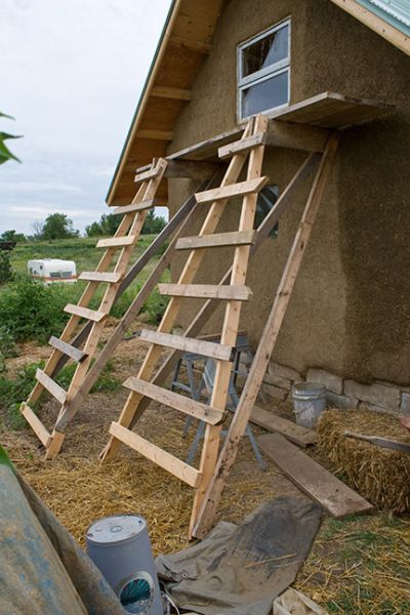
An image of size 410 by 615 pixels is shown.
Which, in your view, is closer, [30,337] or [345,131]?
[345,131]

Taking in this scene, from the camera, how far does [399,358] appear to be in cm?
469

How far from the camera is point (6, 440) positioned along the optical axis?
5.57m

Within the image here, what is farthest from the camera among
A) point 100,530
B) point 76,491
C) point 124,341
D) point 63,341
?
point 124,341

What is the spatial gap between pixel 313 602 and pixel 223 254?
459 centimetres

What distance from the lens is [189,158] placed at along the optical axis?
6195 millimetres

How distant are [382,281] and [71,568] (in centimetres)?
372

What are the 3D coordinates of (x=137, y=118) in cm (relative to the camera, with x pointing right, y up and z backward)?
(-95, 268, -731)

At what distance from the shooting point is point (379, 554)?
3301 mm

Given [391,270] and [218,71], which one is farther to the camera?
[218,71]

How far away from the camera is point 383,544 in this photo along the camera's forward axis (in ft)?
11.1

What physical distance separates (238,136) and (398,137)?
1.61 meters

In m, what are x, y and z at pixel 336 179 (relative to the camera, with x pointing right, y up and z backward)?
(1.29, 1.25, -5.06)

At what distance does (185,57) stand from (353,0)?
328cm

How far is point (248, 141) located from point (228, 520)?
3.06 metres

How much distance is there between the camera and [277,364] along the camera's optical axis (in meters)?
6.09

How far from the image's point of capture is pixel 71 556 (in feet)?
6.31

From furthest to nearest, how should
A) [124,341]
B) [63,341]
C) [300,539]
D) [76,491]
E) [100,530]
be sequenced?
1. [124,341]
2. [63,341]
3. [76,491]
4. [300,539]
5. [100,530]

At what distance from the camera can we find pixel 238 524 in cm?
380

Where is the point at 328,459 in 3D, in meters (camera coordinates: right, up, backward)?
(1.13, -1.39, -4.72)

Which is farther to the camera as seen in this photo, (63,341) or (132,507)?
(63,341)

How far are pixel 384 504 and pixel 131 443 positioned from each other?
2089mm

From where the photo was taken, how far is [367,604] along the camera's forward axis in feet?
9.45
